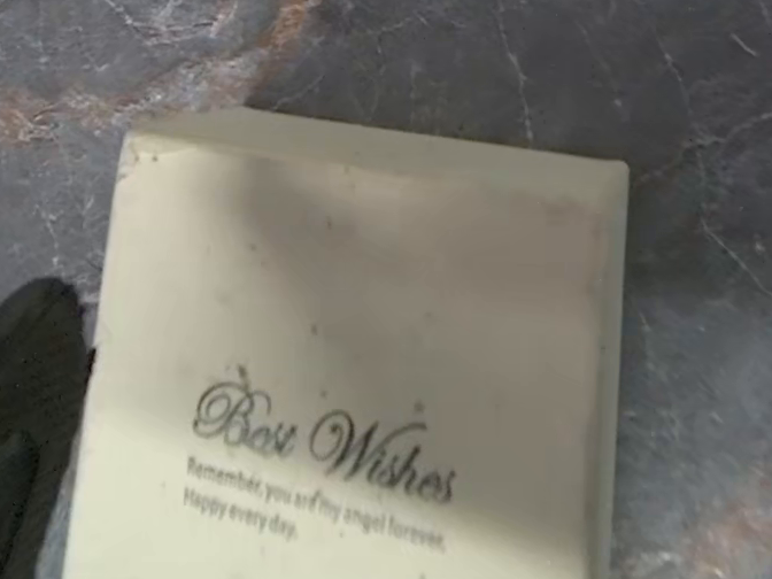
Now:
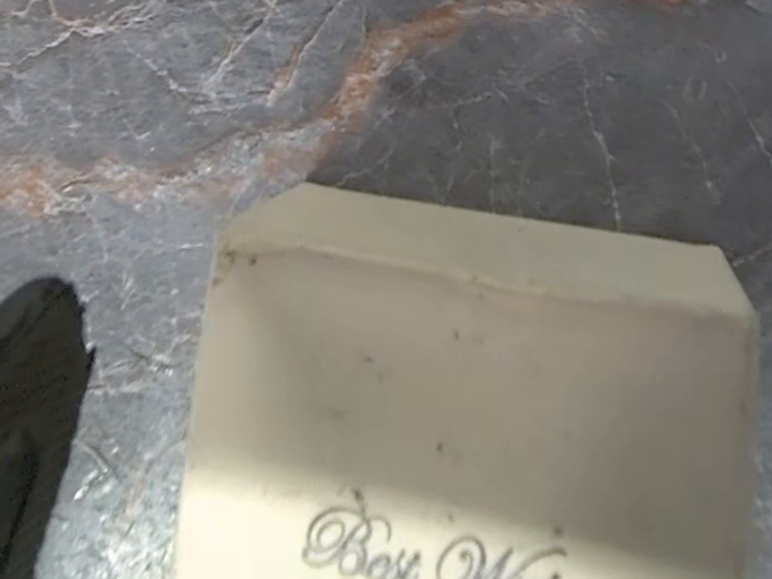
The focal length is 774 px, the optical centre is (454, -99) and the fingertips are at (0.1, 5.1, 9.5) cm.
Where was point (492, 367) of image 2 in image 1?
[361, 253]
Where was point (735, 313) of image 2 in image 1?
[588, 200]
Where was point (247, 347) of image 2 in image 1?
[147, 236]
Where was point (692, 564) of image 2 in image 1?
[539, 438]
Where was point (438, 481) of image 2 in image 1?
[313, 361]
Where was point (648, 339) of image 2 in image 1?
[504, 226]
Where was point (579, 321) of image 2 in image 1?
[441, 208]
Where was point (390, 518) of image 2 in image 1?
[270, 393]
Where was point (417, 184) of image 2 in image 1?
[344, 107]
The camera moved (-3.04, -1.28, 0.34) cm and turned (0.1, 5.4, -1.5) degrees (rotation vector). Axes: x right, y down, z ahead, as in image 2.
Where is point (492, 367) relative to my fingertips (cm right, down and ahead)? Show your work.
In image 1: (361, 253)
Lens distortion: small
Without the rotation = (361, 253) rotated by (-0.1, -5.4, 1.5) degrees = (276, 257)
Shift in x = 276 - 492 = -216 px
Pixels from centre = 276 - 454 = -178 px
Depth = (focal length * move right - pixels from centre * move ahead) / shift = (774 * (-3.04) - (-178) * 0.34) / (-216) = (-2352.96 - (-60.52)) / (-216) = -2292.44 / (-216) = 10.6 cm
Right of the camera: about 0.5 cm
Down from the camera: about 6.0 cm
From the fingertips = (right, down, depth) - fingertips = (0.5, 6.0, 10.6) - (0.1, 5.1, 9.5) = (0.4, 0.9, 1.1) cm
Would the fingertips close on that exact spot? maybe
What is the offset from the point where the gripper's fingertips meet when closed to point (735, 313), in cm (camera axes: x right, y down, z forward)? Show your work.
In image 1: (588, 200)
Lens distortion: small
Without the rotation = (588, 200) rotated by (-0.1, -5.4, 1.5) degrees = (506, 201)
Shift in x = 506 - 735 = -229 px
Pixels from centre = 506 - 454 = 52 px
Depth = (focal length * move right - pixels from centre * move ahead) / shift = (774 * (-3.04) - 52 * 0.34) / (-229) = (-2352.96 - 17.68) / (-229) = -2370.64 / (-229) = 10.4 cm
Right of the camera: about 3.8 cm
Down from the camera: about 5.1 cm
From the fingertips = (right, down, depth) - fingertips = (3.8, 5.1, 10.4) - (0.1, 5.1, 9.5) = (3.7, 0.0, 0.9) cm
Would the fingertips close on that exact spot? maybe
